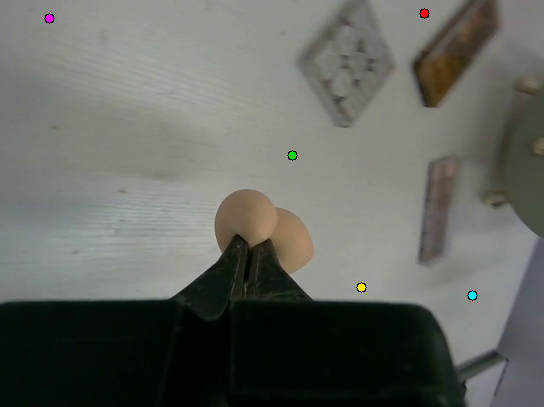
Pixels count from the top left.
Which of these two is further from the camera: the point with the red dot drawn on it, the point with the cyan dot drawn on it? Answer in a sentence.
Looking at the point with the red dot drawn on it and the point with the cyan dot drawn on it, the one further back is the point with the cyan dot drawn on it.
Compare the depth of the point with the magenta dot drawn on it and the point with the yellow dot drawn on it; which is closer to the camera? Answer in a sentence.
Looking at the point with the magenta dot drawn on it and the point with the yellow dot drawn on it, what sits nearer the lens is the point with the magenta dot drawn on it.
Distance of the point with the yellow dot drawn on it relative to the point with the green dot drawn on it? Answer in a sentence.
The estimated distance from the point with the yellow dot drawn on it to the point with the green dot drawn on it is 0.192 m.
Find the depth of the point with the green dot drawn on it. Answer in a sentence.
The estimated depth of the point with the green dot drawn on it from the camera is 0.273 m.
